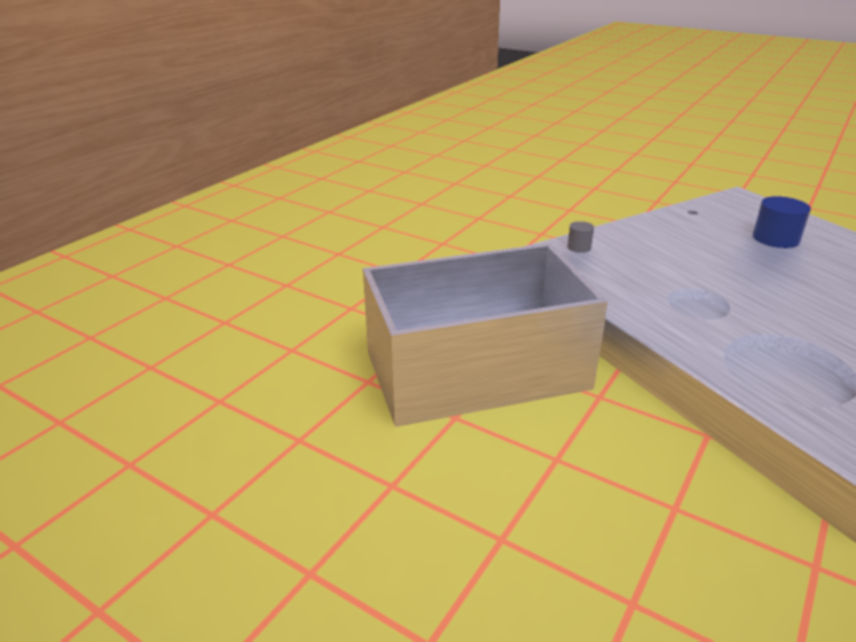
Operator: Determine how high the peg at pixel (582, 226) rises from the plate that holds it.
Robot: 1.1 centimeters
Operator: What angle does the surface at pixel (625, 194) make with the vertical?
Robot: 90°
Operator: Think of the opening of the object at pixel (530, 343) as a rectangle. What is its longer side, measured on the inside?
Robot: 7.2 centimeters
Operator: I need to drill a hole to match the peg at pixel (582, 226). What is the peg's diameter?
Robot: 1.1 centimeters
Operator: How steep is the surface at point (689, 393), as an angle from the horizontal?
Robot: 90°
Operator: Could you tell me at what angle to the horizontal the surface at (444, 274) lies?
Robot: 90°
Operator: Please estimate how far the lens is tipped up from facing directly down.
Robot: 58°
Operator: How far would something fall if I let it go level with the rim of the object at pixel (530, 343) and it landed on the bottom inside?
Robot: 3.6 centimeters
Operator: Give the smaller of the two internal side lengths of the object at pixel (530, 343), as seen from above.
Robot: 4.2 centimeters
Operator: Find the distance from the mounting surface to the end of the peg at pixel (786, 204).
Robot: 1.7 centimeters
